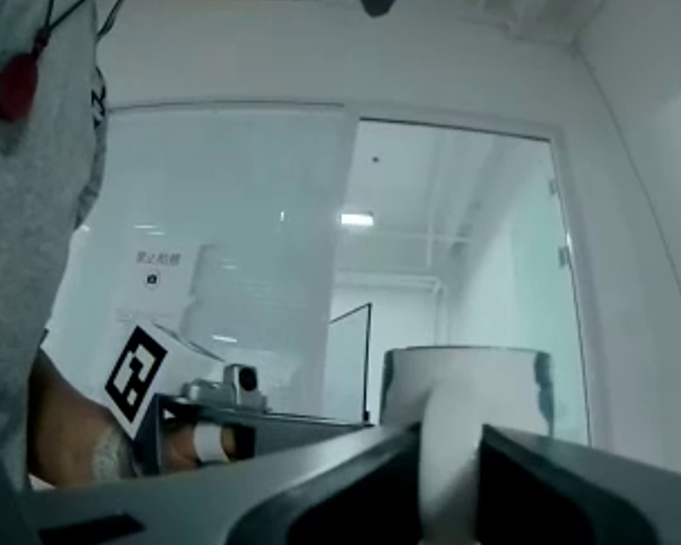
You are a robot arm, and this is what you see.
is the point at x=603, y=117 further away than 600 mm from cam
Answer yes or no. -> Yes.
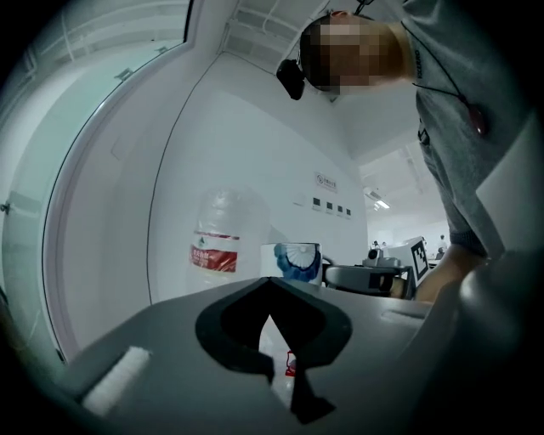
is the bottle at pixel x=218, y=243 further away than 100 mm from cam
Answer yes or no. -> Yes.
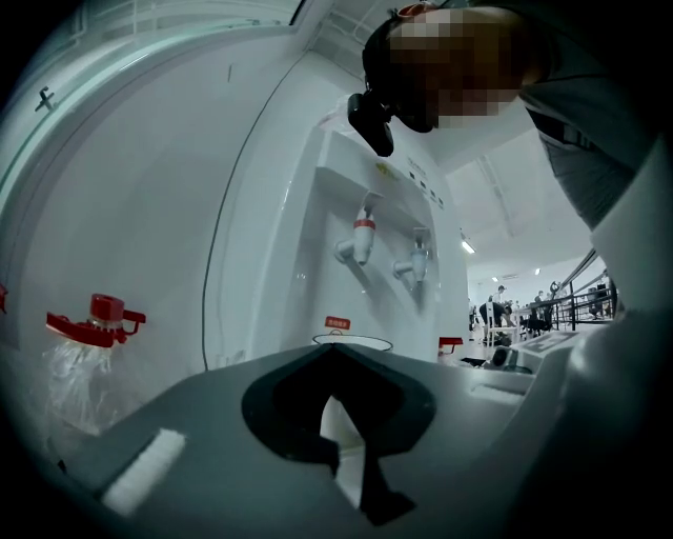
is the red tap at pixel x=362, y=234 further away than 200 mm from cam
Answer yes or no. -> No.
